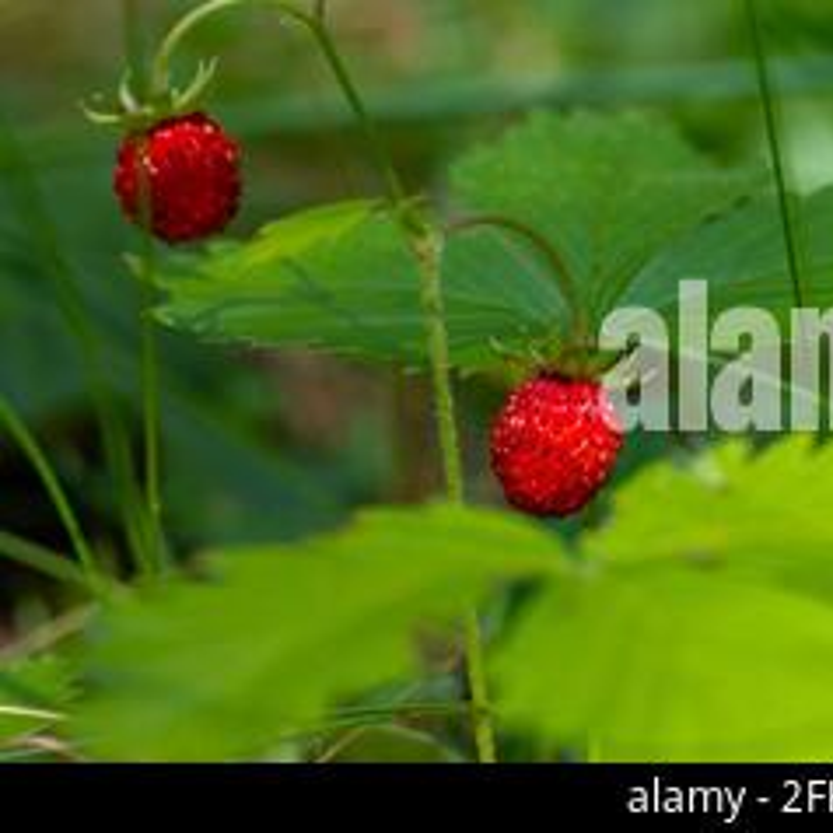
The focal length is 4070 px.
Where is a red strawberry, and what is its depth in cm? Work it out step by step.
Pixel: (554, 442)
Edges: (530, 512), (579, 379)
Span in pixels = sqrt((579 - 530)**2 + (512 - 379)**2) = 142 px
Real span ~ 1.4 cm
Distance from the camera = focal length * real span / span in pixels = 4070 * 1.4 / 142 = 40.1 cm
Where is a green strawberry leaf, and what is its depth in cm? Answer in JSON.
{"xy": [596, 236], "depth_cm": 45.2}
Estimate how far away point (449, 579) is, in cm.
31.7
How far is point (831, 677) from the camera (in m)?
0.312
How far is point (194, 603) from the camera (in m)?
0.315
